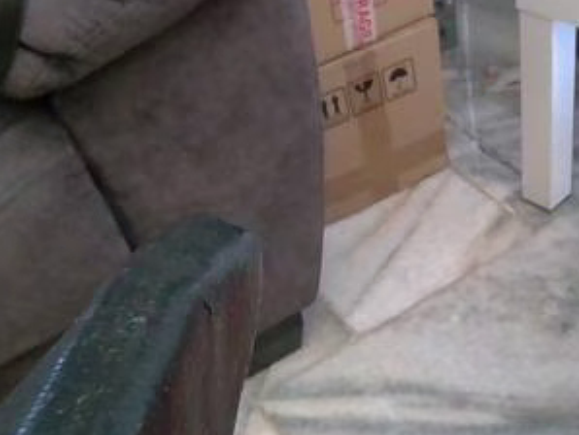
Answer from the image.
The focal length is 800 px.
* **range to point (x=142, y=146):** 65.4 cm
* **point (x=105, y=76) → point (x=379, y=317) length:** 43.7 cm
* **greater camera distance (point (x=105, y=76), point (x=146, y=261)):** Point (x=105, y=76)
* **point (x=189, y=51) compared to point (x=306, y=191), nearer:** Point (x=189, y=51)
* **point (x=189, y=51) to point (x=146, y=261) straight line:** 56.2 cm
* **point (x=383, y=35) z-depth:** 93.0 cm
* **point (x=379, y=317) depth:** 90.1 cm
